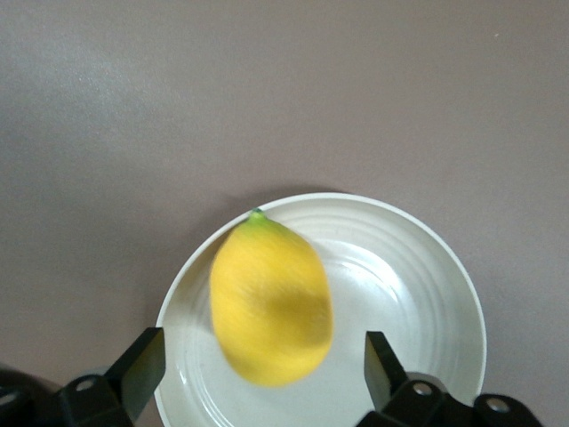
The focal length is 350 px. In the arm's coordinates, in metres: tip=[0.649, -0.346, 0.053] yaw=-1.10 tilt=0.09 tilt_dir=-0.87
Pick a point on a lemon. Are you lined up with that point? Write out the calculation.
Lemon: at (271, 302)
Going straight down, the gripper lands at: (265, 347)
Gap right in the picture: about 0.002 m
Gap up in the picture: about 0.025 m
Picture right, in the arm's axes = (cos(yaw), sin(yaw)) = (cos(-1.10), sin(-1.10)) = (0.454, -0.891)
Picture up, in the arm's axes = (-sin(yaw), cos(yaw)) = (0.891, 0.454)
Move = gap right * picture right + gap up * picture up = 0.002 * (0.454, -0.891) + 0.025 * (0.891, 0.454) = (0.023, 0.010) m
Target = tip + move = (0.649, -0.346) + (0.023, 0.010) = (0.672, -0.336) m
Distance to move = sqrt(0.023^2 + 0.010^2) = 0.025 m
Lined up (within 0.02 m)? 0.025 >= 0.02, so no
